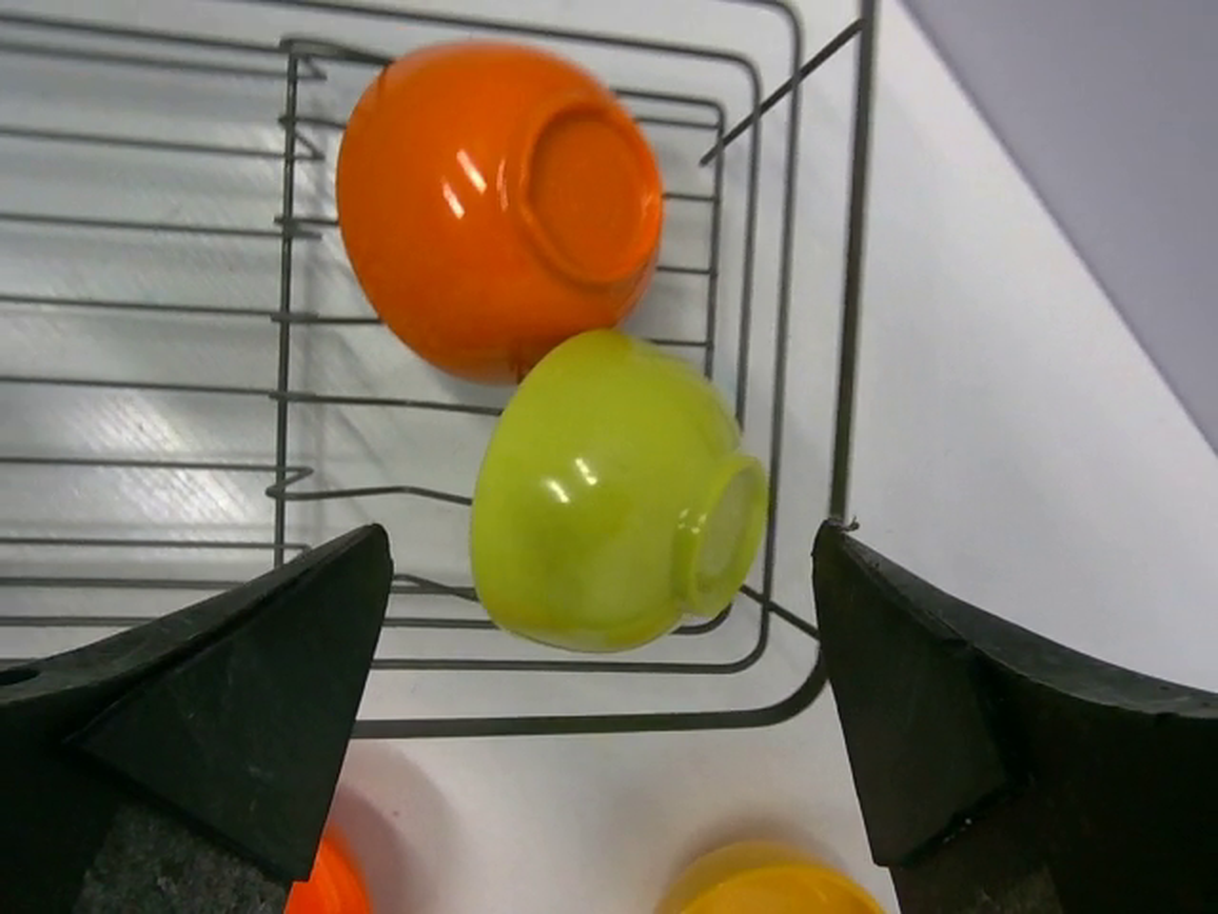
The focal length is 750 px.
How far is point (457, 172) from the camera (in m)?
0.215
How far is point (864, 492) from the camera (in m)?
0.353
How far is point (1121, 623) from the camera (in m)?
0.377
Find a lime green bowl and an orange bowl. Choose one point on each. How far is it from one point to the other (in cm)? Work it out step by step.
Lime green bowl: pixel (619, 522), depth ≈ 21.4 cm
Orange bowl: pixel (501, 200), depth ≈ 21.6 cm
Gap in the image plane ≈ 9.9 cm
Depth gap = 21.6 − 21.4 = 0.2 cm
Distance = √(gap in the image plane² + depth gap²) = √(9.9² + 0.2²) = 9.9 cm
